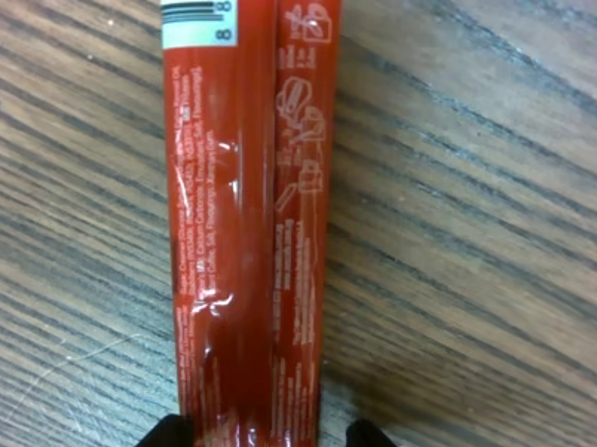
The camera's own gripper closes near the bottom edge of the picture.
camera range to the barcode at pixel (198, 23): 0.07 m
fingertip centering move for the barcode at pixel (198, 23): 0.01 m left; 0.07 m up
